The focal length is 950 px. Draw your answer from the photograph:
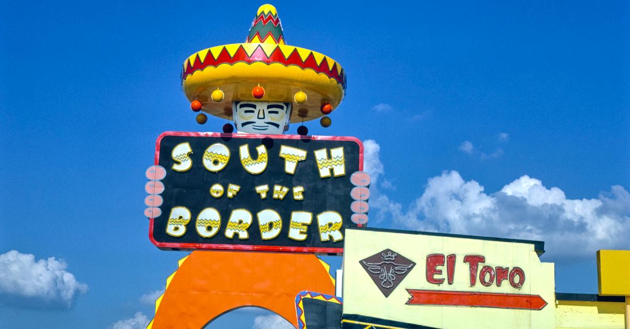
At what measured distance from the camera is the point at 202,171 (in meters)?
31.5

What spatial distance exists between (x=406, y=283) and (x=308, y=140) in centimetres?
855

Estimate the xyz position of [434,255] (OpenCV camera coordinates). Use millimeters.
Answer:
(3129, 2390, 24859)

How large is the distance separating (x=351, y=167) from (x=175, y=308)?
731 centimetres

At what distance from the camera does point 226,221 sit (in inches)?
1227

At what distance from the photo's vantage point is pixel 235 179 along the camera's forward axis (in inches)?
1241

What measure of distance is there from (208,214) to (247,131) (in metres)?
3.19

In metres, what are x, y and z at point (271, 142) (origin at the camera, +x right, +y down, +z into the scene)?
(-1.45, -0.75, 31.84)

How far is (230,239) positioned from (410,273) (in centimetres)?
816

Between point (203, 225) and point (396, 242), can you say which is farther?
point (203, 225)

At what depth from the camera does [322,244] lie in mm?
30844

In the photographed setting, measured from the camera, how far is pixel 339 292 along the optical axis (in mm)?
29922

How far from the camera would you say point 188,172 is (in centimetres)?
3147

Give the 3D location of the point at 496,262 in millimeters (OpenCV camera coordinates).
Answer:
(4781, 2587, 25047)

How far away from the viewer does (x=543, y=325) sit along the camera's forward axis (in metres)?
24.7

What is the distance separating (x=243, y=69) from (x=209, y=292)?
720 cm

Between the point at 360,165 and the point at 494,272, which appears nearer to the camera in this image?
the point at 494,272

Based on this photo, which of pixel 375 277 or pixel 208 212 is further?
pixel 208 212

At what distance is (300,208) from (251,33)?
6307 millimetres

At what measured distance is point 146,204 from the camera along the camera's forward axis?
1220 inches

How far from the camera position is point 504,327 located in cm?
2464
